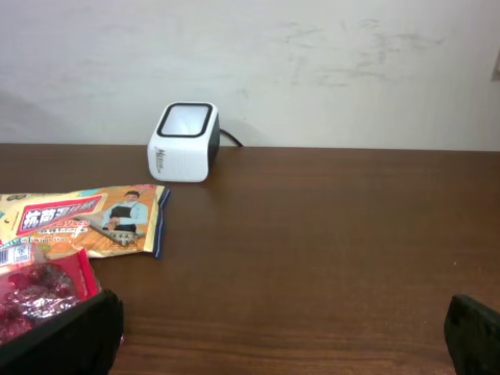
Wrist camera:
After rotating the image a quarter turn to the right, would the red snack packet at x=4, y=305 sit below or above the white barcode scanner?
Above

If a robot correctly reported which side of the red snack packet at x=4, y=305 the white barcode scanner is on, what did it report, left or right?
Right

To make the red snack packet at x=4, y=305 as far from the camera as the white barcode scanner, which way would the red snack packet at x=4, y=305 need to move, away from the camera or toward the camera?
Away from the camera

